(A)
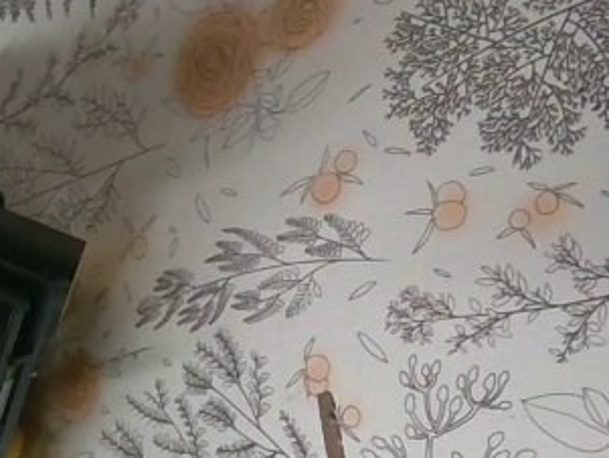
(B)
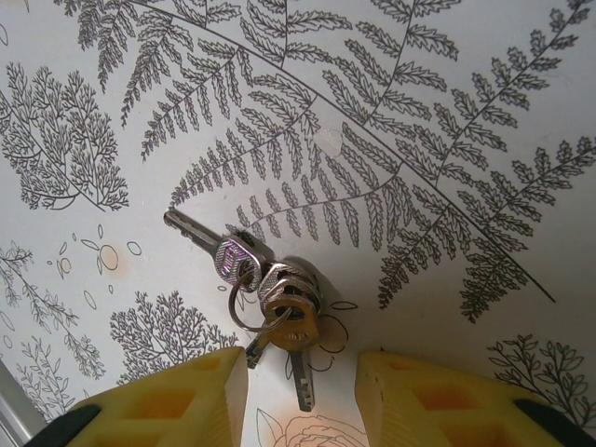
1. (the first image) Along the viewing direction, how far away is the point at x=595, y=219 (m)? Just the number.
0.213
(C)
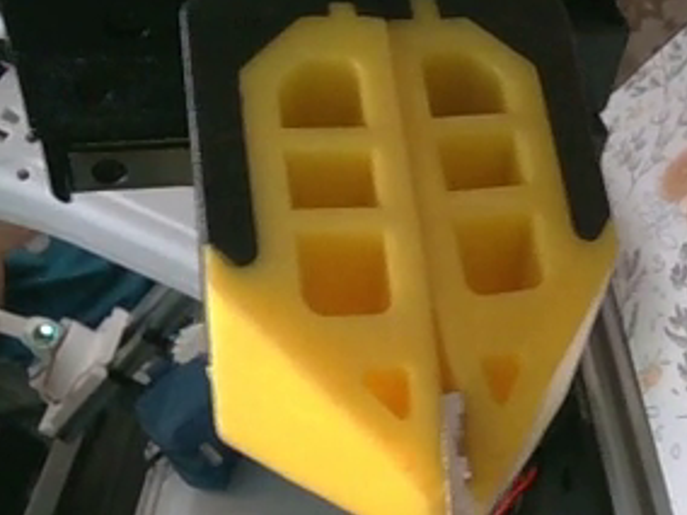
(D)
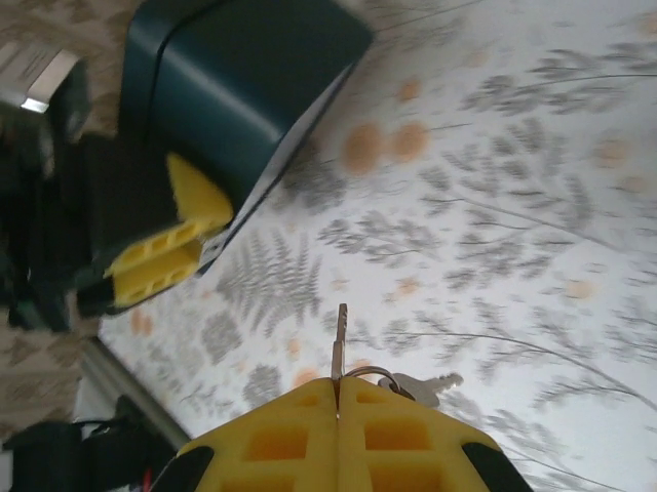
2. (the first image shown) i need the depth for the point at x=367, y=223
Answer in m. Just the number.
0.257
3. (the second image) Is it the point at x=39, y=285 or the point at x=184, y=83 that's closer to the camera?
point at x=184, y=83
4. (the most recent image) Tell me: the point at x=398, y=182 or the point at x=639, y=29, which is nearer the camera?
point at x=639, y=29
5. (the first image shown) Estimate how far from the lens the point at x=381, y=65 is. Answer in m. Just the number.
0.265
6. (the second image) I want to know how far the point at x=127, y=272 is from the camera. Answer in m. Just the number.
0.123
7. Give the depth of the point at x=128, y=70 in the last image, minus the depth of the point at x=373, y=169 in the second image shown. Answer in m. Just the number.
0.103
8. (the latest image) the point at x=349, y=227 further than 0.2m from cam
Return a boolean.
true
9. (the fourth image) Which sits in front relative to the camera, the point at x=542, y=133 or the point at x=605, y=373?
point at x=605, y=373
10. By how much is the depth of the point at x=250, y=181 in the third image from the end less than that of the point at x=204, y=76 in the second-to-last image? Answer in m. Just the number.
0.021
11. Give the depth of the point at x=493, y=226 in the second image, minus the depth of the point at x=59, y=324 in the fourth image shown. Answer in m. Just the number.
-0.107
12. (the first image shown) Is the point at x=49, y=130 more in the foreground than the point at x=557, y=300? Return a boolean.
false
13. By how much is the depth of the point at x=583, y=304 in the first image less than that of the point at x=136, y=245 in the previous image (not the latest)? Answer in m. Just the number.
0.233
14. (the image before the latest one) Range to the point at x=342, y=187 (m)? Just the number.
0.117
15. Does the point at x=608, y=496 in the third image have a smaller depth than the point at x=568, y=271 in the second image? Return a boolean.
false
